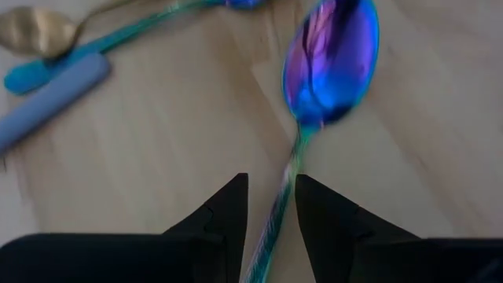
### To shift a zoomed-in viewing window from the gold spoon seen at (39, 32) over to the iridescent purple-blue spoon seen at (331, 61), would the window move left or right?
right

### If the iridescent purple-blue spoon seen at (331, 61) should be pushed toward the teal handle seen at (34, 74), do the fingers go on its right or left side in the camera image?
right

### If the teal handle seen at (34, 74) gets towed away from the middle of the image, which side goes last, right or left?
right

